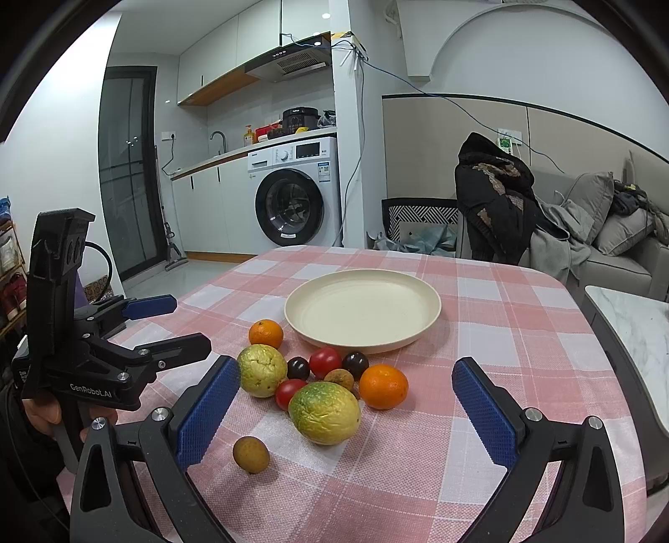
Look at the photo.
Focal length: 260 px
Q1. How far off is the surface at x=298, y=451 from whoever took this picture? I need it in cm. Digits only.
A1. 16.1

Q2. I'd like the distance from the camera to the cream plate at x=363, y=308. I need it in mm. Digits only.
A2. 341

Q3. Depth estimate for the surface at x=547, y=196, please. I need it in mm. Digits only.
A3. 1177

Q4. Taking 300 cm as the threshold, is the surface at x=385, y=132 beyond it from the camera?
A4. Nope.

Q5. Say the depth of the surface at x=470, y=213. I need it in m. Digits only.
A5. 0.852

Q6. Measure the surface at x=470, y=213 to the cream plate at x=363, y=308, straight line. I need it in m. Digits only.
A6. 0.742

